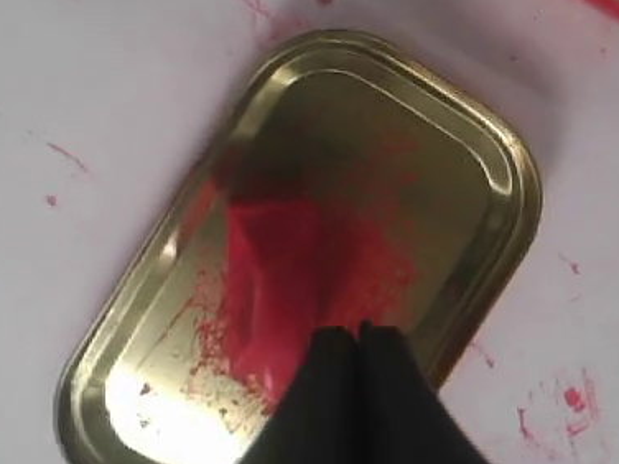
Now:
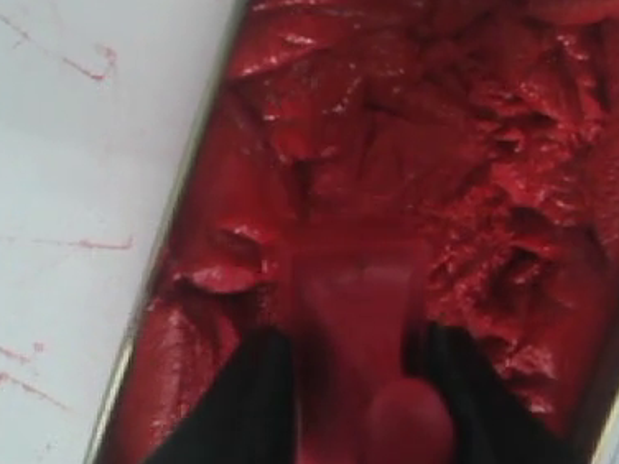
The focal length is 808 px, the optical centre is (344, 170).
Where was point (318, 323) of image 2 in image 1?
moved
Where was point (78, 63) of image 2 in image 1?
out of view
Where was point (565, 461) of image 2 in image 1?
on the gripper
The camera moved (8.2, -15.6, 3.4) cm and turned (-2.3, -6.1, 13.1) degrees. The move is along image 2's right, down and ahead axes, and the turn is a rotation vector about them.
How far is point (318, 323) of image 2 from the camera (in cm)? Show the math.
Match in image 1: it moved, so can't triangulate
Depth by eye ≈ 10.7 cm
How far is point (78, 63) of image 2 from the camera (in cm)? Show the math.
Match in image 1: out of view, so can't triangulate
Depth by eye ≈ 14.9 cm
